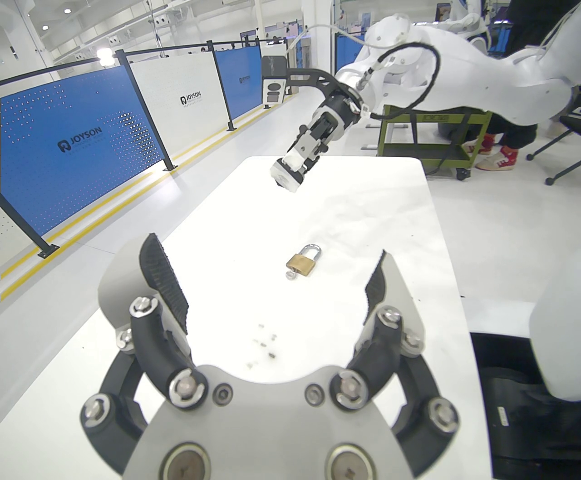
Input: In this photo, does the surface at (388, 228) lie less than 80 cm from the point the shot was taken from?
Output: yep
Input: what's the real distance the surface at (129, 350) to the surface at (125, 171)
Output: Best guess: 259.7 cm.
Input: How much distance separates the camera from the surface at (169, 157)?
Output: Roughly 259.2 cm.
